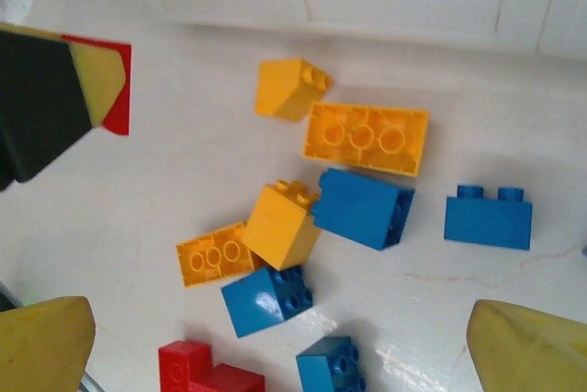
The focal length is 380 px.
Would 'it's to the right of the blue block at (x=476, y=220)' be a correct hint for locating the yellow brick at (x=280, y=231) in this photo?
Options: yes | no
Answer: no
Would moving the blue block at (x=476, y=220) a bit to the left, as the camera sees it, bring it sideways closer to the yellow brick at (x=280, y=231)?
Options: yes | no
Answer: yes
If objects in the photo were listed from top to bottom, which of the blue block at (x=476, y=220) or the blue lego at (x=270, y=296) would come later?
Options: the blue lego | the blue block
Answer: the blue lego
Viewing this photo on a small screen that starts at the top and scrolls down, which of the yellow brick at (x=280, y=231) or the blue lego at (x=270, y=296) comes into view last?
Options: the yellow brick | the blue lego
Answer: the blue lego
